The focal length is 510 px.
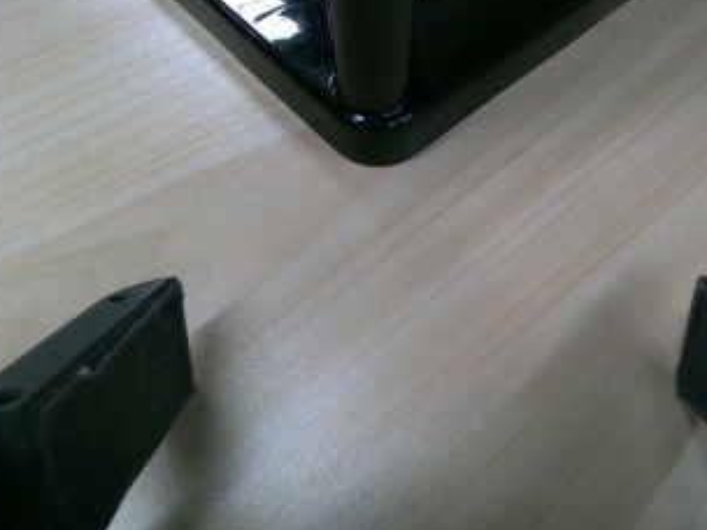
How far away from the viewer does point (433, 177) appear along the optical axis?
0.117m

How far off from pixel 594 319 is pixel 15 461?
96 mm

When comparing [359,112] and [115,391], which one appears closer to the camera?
[115,391]

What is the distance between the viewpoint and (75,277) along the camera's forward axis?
0.111 m

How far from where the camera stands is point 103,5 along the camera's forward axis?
0.148m

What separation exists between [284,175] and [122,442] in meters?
0.069

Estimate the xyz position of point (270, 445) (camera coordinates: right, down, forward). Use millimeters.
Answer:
(-15, 33, 94)

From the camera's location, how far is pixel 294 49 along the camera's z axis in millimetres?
121

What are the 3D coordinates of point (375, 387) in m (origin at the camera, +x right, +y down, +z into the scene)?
(0.004, 0.023, 0.097)

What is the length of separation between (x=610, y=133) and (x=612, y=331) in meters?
0.052

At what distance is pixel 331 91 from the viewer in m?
0.114

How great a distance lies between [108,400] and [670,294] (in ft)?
0.343

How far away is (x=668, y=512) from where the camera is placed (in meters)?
0.084

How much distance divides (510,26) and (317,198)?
0.064m

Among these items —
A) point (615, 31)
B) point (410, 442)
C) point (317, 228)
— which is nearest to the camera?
point (410, 442)

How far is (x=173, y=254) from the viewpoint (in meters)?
0.112

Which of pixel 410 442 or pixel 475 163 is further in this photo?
pixel 475 163

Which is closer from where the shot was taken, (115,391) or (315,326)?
(115,391)

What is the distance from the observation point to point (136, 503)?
0.298 ft

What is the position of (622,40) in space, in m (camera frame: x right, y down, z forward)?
(0.074, -0.062, 0.135)

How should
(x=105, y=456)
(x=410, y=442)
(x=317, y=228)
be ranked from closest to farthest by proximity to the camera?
(x=105, y=456)
(x=410, y=442)
(x=317, y=228)

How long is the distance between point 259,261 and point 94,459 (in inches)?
2.13

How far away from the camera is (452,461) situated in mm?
90
